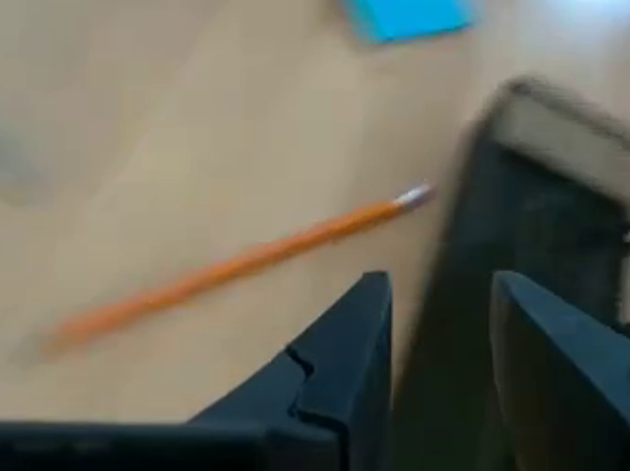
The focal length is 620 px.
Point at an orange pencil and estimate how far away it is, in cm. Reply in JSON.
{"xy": [102, 321], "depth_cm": 23.3}
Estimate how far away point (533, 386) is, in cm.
8.0
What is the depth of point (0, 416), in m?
0.21
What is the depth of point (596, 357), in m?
0.07
